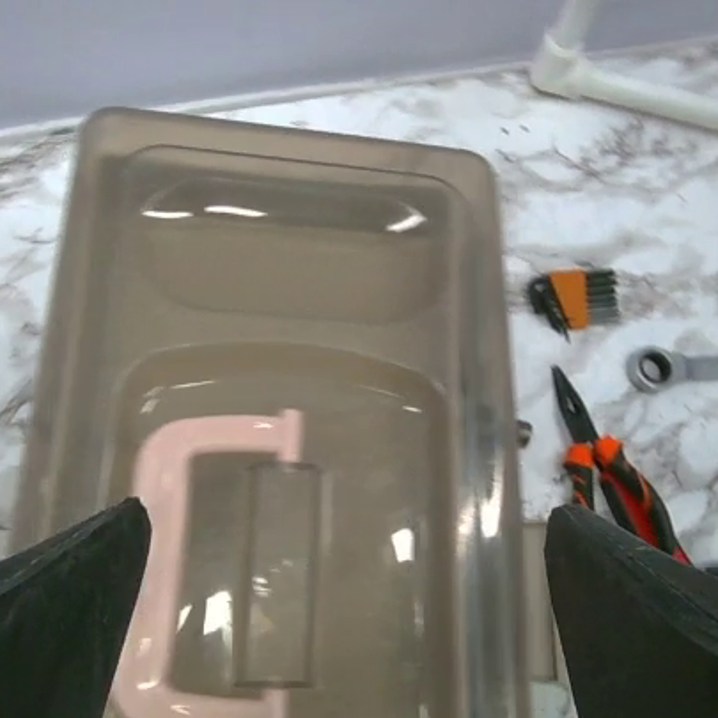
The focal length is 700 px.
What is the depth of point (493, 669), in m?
0.259
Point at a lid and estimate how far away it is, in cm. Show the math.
Position in the image: (273, 364)
Edges: (21, 491), (514, 470)
Apparent size = sqrt((514 - 21)**2 + (491 - 470)**2) = 493 px
Physical size ~ 19.2 cm
Depth = focal length * physical size / apparent size = 700 * 19.2 / 493 = 27.3 cm
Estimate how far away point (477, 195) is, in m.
0.323
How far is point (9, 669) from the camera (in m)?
0.092
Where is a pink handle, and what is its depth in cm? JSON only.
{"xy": [163, 710], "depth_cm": 22.9}
